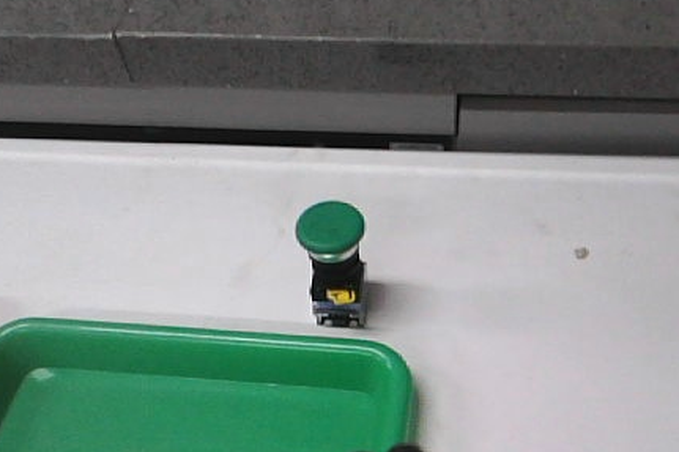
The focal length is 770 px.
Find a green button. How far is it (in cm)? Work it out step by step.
Position in the image: (330, 226)
Opposite edges: (296, 227), (364, 227)
Span in pixels = 364 - 296 = 68 px
Physical span ≈ 3.7 cm
Distance = focal length · physical span / span in pixels = 770 · 3.7 / 68 = 41.9 cm
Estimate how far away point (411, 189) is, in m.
0.545
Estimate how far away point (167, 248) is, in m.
0.524
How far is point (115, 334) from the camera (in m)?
0.448
